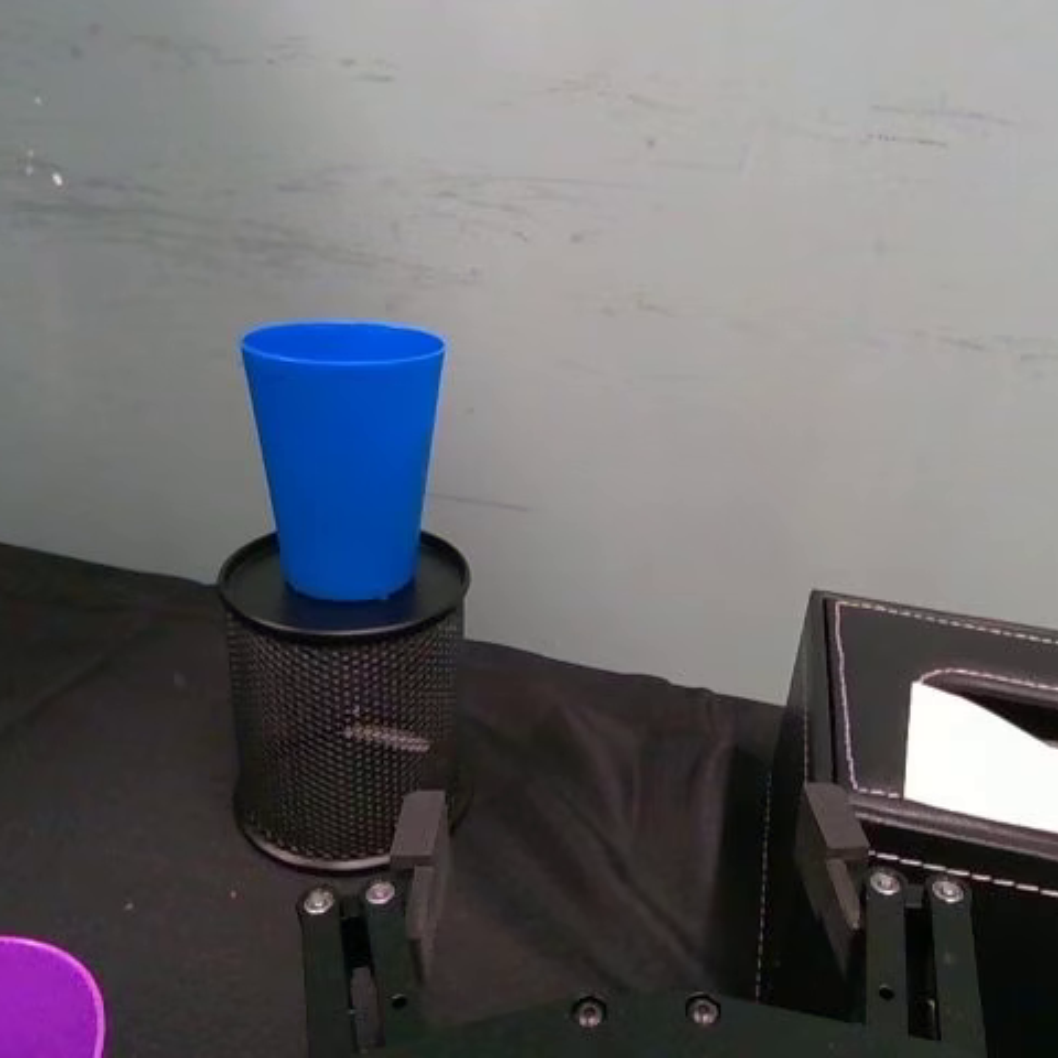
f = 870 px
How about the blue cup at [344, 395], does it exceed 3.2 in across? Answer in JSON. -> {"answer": false}
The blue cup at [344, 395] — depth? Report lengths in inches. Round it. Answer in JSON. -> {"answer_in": 10}
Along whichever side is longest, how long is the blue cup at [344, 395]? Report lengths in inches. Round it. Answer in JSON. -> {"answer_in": 4}
